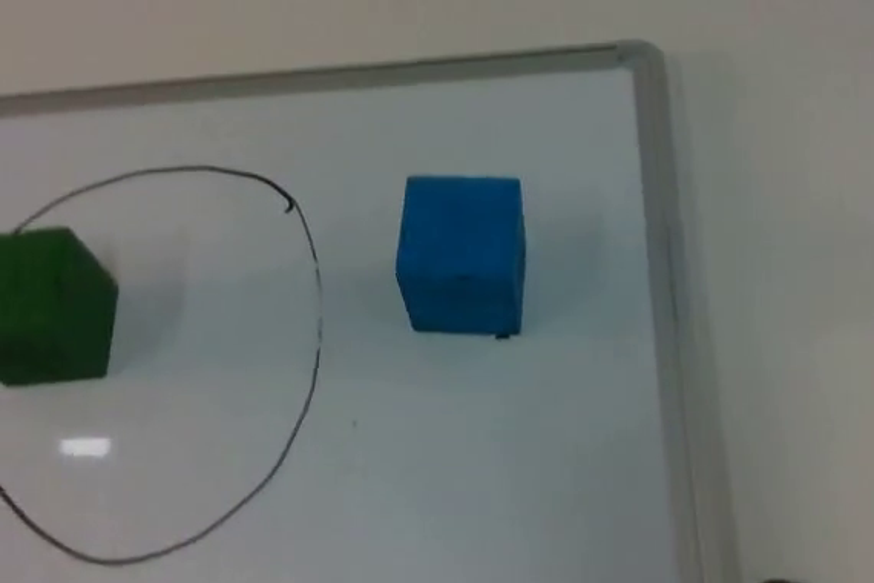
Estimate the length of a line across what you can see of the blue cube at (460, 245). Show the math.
True span ≈ 6.9 cm
Opposite edges: (460, 177), (460, 333)
Apparent span = 333 - 177 = 156 px
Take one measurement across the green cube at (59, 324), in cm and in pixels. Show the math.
True span ≈ 6.7 cm
Opposite edges: (59, 227), (59, 381)
Apparent span = 381 - 227 = 154 px
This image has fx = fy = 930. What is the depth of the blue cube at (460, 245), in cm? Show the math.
Distance = focal length * true span / apparent span = 930 * 6.9 / 156 = 41.1 cm
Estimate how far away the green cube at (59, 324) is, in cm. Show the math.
Distance = focal length * true span / apparent span = 930 * 6.7 / 154 = 40.5 cm
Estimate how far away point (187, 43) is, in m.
0.528
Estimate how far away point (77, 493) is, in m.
0.409
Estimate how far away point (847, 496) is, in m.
0.375
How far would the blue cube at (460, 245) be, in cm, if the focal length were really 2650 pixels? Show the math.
Distance = focal length * true span / apparent span = 2650 * 6.9 / 156 = 117.2 cm
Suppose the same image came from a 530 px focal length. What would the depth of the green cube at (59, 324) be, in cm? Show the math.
Distance = focal length * true span / apparent span = 530 * 6.7 / 154 = 23.1 cm
